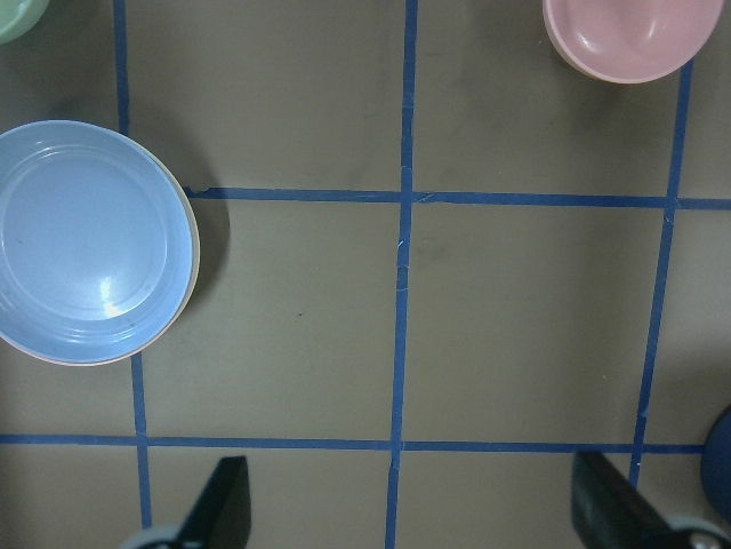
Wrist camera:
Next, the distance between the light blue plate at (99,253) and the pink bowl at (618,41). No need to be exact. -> 48 cm
